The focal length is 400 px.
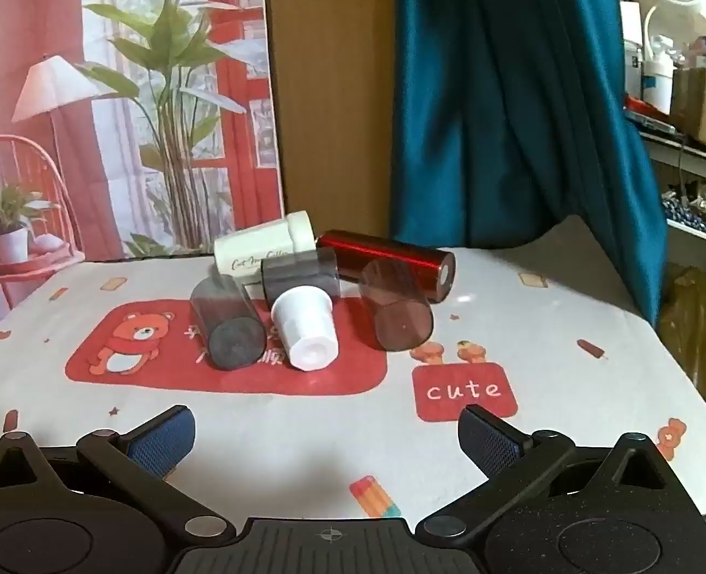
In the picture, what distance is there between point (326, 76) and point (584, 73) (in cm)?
43.5

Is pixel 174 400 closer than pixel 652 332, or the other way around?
pixel 174 400

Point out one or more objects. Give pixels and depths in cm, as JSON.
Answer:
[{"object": "brown translucent cup", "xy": [397, 307], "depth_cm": 38.8}, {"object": "red bear mat", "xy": [139, 345], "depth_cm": 43.0}, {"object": "smoky grey cup", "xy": [229, 323], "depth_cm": 36.9}, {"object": "blue curtain", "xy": [509, 95], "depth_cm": 45.4}, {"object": "small white cup", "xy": [305, 329], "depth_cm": 37.2}, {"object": "shiny red tumbler", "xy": [389, 261], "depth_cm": 46.3}]

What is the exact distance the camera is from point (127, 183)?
2.488ft

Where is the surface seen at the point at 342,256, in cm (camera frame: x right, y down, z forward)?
(-1.3, -4.0, 52.7)

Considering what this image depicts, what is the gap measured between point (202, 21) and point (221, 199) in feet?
1.26

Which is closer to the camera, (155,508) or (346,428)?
(155,508)

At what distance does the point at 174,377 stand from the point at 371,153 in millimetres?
460

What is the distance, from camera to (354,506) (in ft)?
0.84

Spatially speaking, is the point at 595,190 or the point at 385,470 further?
the point at 595,190

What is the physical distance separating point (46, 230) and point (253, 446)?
0.83 metres

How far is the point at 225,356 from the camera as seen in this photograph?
1.252ft

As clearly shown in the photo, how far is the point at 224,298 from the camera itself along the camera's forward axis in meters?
0.40

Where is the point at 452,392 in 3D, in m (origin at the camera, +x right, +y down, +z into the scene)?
(0.092, 0.095, 0.356)

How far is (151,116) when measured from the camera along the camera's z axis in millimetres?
702

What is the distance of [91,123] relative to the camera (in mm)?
674

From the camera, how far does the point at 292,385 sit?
372mm

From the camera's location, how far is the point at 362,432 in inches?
12.53
